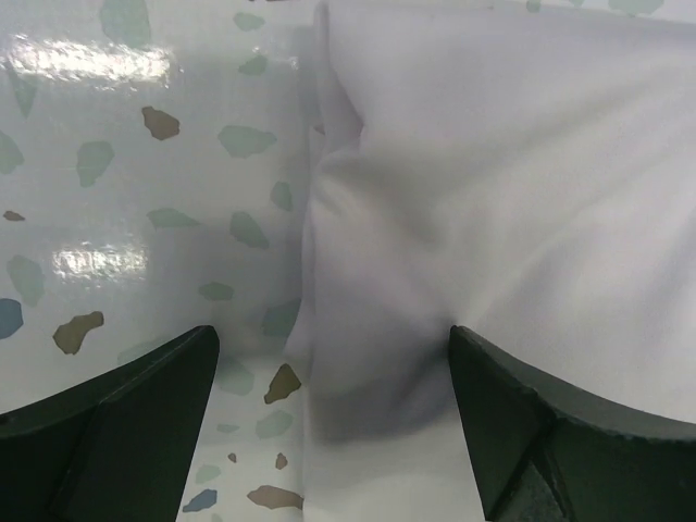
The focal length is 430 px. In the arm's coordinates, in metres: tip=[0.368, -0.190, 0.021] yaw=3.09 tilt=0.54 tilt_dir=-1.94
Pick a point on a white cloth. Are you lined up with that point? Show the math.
White cloth: at (504, 184)
Spot straight below the gripper: (331, 334)
Gap right in the image ≈ 0.057 m
Gap up in the image ≈ 0.052 m
Image right, in the arm's axes = (cos(yaw), sin(yaw)) = (cos(3.09), sin(3.09)) = (-0.999, 0.052)
Image up, in the arm's axes = (-sin(yaw), cos(yaw)) = (-0.052, -0.999)
Move = gap right * image right + gap up * image up = 0.057 * (-0.999, 0.052) + 0.052 * (-0.052, -0.999) = (-0.060, -0.049) m
Goal = tip + move = (0.368, -0.190) + (-0.060, -0.049) = (0.308, -0.239) m
Length of the move = sqrt((-0.060)^2 + (-0.049)^2) = 0.077 m
Lined up (within 0.02 m)? 0.077 >= 0.02, so no
